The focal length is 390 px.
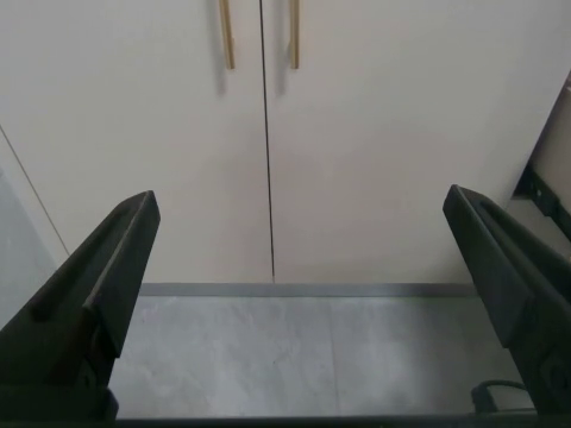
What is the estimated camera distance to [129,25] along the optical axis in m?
0.485

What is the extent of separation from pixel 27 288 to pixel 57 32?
0.453 meters

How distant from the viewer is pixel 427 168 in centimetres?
64.1

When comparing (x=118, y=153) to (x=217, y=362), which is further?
(x=217, y=362)

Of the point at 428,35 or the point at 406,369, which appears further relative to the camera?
the point at 406,369

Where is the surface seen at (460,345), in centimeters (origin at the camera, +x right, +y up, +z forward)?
(38.3, -28.8, 84.5)

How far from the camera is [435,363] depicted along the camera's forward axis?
813mm

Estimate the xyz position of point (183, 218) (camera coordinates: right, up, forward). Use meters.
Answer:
(-0.188, -0.008, 0.706)

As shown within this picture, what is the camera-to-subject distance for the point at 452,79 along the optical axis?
1.780 feet

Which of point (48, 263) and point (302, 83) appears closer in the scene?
point (302, 83)

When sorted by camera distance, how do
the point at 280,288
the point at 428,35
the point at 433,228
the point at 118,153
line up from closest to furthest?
the point at 428,35 < the point at 118,153 < the point at 433,228 < the point at 280,288

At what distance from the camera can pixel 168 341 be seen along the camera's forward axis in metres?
0.844

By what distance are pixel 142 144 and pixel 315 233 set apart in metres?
0.347

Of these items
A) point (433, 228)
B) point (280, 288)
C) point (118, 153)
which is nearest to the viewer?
point (118, 153)

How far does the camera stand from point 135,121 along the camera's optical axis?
0.575 metres

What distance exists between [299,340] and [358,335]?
0.134 meters

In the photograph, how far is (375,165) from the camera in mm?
638

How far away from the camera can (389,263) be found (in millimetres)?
799

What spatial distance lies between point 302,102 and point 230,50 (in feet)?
0.416

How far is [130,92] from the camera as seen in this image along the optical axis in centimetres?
54.4

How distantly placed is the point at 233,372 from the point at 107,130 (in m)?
0.529

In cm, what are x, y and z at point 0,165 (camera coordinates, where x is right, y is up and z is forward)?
(-46.8, 7.9, 61.3)

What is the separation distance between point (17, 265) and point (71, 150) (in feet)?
0.782
